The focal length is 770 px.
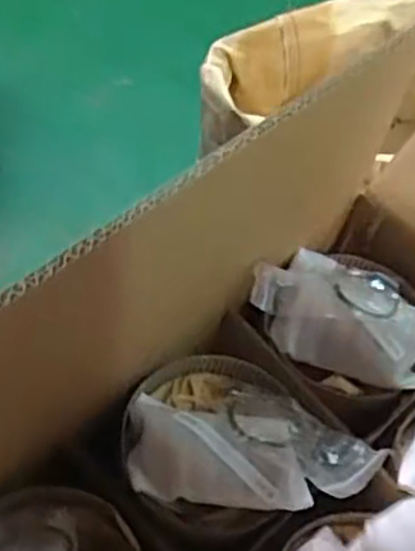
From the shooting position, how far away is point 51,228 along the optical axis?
1.467 meters

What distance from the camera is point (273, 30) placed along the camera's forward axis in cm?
93.4

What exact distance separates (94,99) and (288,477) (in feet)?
4.572

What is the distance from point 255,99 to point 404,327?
48.4 centimetres

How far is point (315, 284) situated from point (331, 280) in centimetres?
1.5

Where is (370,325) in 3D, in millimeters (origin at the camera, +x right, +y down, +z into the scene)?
(104, 33, 511)

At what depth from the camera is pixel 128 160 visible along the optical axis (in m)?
1.578

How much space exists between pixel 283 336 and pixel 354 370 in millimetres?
52

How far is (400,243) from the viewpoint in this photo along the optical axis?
574 mm

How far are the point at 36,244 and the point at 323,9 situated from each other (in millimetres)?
713

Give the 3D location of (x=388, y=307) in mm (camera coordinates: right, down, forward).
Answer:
(119, 22, 527)

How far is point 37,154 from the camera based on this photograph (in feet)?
5.144

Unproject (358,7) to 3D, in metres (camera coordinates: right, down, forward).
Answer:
(0.173, -0.313, 0.969)

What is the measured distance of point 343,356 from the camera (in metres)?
0.518

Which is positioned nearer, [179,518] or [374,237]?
[179,518]

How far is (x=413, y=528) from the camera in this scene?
1.220 ft

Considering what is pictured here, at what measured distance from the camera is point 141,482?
445mm

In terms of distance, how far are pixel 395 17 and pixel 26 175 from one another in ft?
2.674

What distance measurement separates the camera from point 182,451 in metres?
0.453
